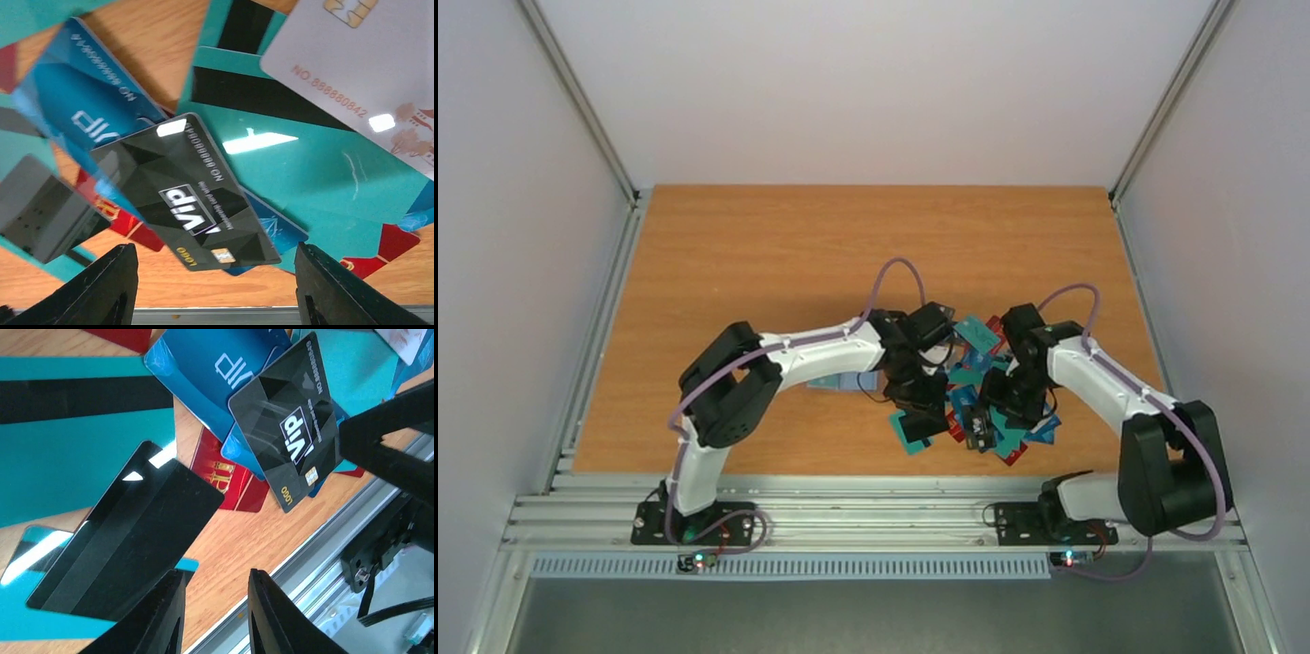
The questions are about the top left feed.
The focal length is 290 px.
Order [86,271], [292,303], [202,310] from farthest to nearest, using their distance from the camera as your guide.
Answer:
[202,310] > [292,303] > [86,271]

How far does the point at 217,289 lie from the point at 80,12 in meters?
0.15

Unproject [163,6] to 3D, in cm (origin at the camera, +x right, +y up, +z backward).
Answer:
(-1.6, 4.6, -8.4)

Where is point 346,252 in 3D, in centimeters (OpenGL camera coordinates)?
(5.8, -4.0, -12.9)

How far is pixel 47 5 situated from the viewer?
8.9 centimetres

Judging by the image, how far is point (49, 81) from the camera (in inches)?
4.11

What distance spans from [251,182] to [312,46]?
0.05 meters

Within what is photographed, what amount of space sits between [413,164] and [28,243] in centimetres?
20.9

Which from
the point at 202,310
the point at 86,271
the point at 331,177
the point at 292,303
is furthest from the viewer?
the point at 202,310

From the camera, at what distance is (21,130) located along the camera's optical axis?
12.5cm

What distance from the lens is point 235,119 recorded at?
0.329 feet

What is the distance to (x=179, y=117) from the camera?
100mm

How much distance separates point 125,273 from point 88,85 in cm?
6.6

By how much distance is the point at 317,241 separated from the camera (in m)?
0.13

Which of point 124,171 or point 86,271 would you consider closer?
point 86,271

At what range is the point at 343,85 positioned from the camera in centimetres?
8.7

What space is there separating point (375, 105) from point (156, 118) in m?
0.07

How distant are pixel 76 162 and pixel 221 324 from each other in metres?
0.15

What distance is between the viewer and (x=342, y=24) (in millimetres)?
77

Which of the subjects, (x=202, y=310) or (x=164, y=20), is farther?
(x=202, y=310)

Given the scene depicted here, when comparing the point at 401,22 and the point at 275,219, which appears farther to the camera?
the point at 275,219

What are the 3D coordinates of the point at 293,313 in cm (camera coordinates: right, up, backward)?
(4.6, -9.1, -17.3)

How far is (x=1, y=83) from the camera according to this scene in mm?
112
